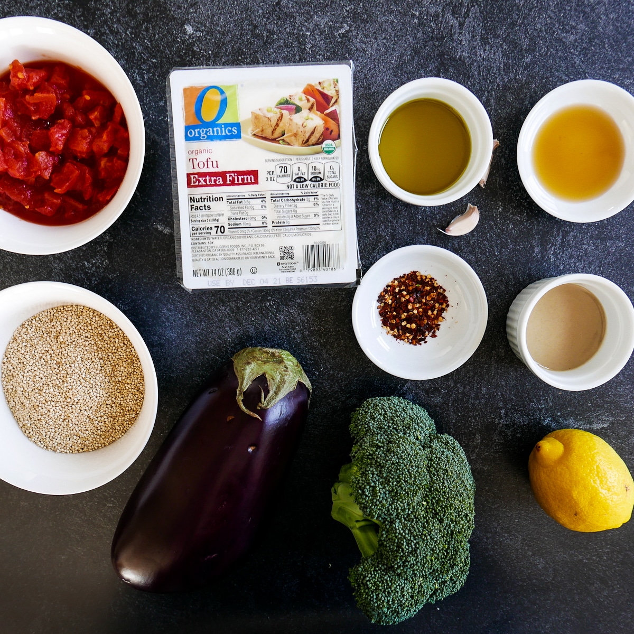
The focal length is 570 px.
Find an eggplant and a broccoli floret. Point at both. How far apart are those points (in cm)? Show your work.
Eggplant: pixel (213, 473), depth ≈ 35.7 cm
Broccoli floret: pixel (403, 509), depth ≈ 35.8 cm
Offset across the image ≈ 12.1 cm
Depth offset = 35.8 - 35.7 = 0.1 cm
Total distance = √(offset across the image² + depth offset²) = √(12.1² + 0.1²) = 12.1 cm
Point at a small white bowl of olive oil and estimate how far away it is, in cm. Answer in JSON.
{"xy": [430, 142], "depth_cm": 37.6}
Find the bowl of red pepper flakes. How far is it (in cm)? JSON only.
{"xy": [419, 311], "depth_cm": 39.1}
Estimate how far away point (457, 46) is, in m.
0.385
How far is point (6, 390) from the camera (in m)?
0.380
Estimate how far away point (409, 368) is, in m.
0.391
